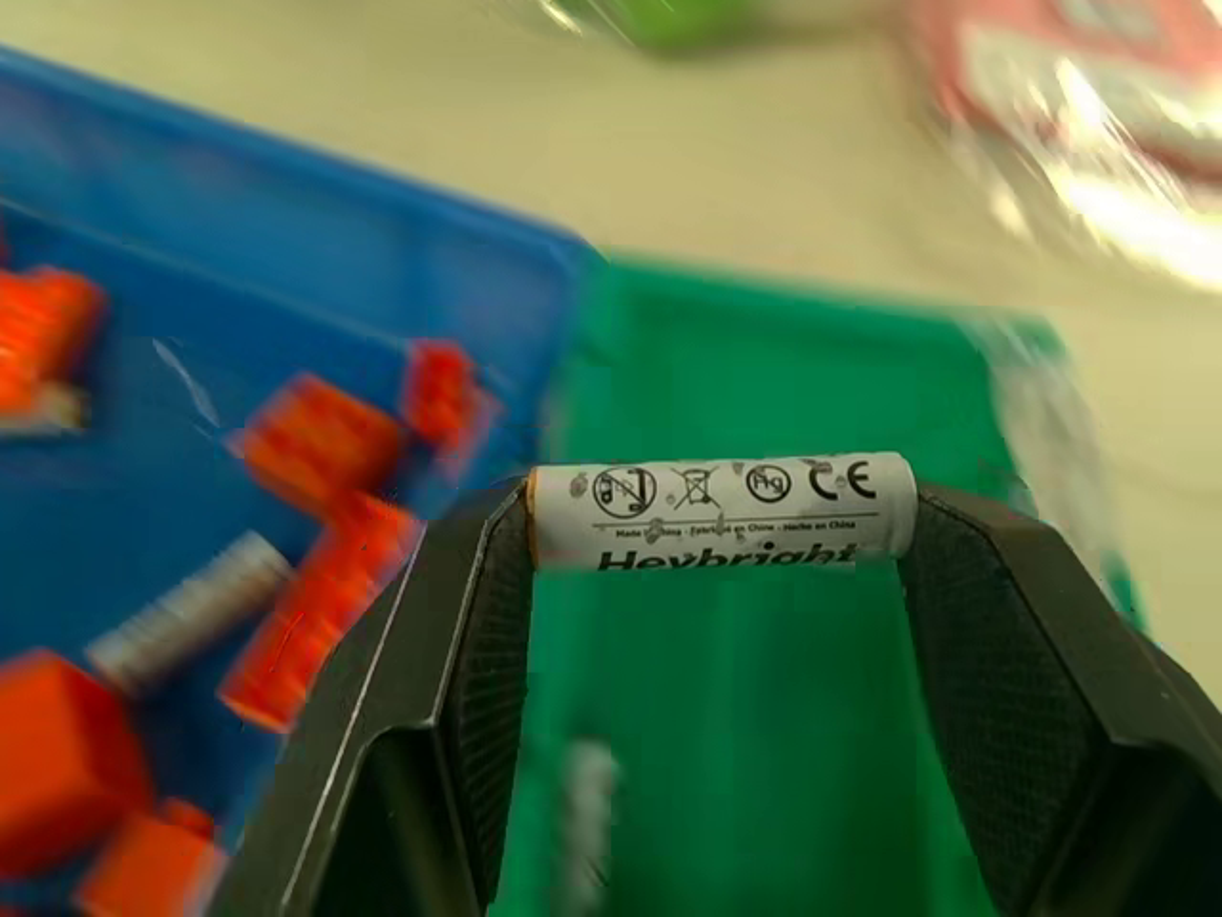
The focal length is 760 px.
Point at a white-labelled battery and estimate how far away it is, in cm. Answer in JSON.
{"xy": [720, 512], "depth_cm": 9.1}
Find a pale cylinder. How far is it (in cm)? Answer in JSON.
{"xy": [583, 805], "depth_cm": 15.2}
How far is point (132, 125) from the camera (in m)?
0.202
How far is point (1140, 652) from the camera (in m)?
0.061
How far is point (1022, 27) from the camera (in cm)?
33.8
